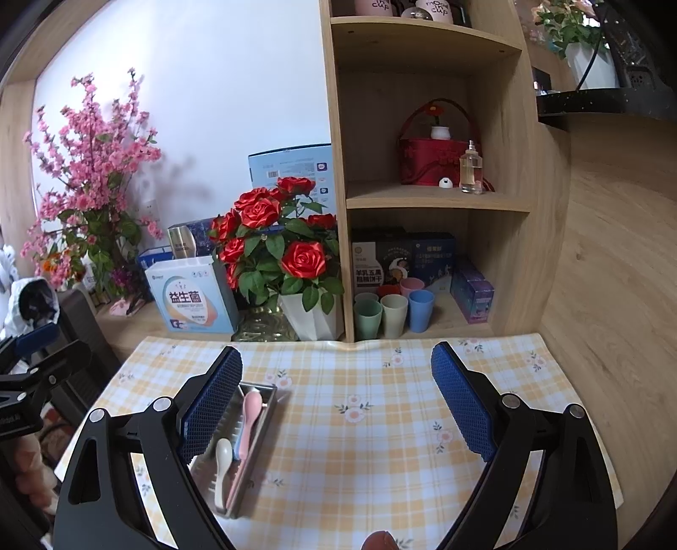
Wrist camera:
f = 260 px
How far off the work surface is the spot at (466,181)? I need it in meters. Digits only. 0.381
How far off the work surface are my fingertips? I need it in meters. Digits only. 0.343
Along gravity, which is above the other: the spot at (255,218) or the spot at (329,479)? spot at (255,218)
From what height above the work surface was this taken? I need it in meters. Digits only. 0.434
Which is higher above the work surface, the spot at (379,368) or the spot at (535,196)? spot at (535,196)
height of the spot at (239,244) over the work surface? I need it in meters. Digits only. 0.297
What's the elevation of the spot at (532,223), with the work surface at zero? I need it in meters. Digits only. 0.310
